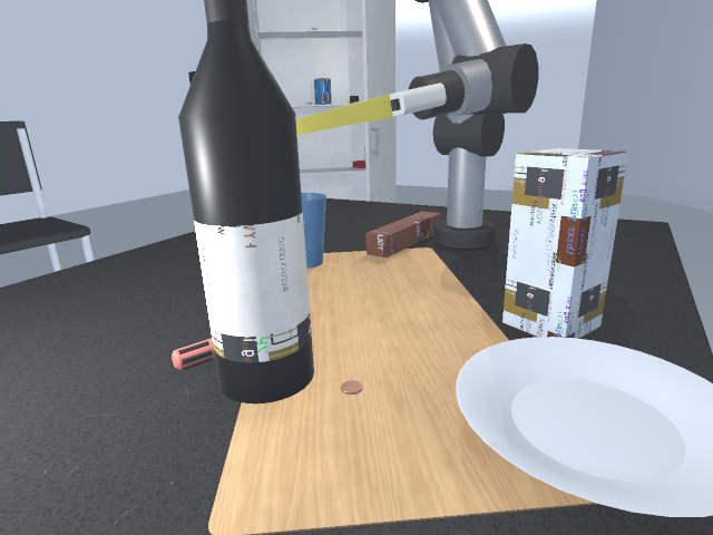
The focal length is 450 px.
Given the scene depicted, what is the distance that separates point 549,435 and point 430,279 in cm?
34.3

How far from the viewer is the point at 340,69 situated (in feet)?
6.772

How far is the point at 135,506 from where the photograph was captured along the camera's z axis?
0.936 ft

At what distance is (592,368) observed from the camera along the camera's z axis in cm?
39.9

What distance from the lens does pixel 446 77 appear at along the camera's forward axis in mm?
548

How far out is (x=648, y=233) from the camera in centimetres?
84.9

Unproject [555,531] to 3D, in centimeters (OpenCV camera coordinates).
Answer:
(11.5, 15.2, 25.9)

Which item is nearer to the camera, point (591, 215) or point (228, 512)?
point (228, 512)

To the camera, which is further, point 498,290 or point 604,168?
point 498,290

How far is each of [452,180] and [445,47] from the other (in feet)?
0.691

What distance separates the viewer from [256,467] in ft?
1.023

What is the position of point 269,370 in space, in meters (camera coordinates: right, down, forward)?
(-0.073, 0.086, 0.373)

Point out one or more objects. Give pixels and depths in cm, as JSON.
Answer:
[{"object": "bottle", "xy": [247, 213], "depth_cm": 32.9}, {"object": "box", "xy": [401, 234], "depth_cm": 78.0}, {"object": "plate", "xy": [596, 421], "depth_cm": 33.9}]

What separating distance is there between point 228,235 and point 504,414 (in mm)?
251

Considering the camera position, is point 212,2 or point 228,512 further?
point 212,2

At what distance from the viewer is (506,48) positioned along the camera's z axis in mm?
567

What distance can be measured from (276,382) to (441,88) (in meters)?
0.365

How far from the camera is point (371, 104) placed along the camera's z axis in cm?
48.7
